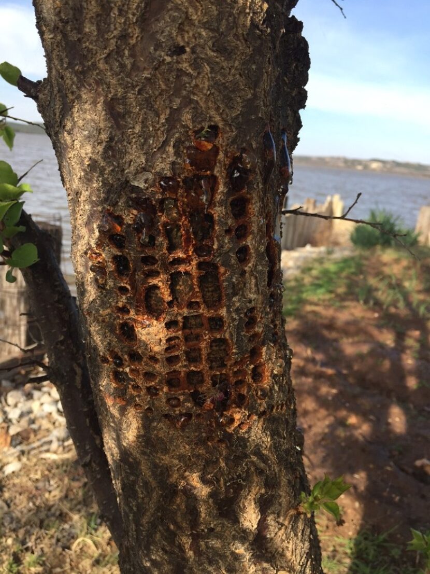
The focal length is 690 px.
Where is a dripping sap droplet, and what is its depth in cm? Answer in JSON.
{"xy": [268, 154], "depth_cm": 43.9}
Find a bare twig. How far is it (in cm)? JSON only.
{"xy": [350, 219], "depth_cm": 52.7}
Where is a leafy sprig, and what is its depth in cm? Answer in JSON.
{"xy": [324, 497], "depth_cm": 50.8}
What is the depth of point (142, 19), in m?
0.406
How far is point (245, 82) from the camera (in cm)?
42.2
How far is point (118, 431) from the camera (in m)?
0.489
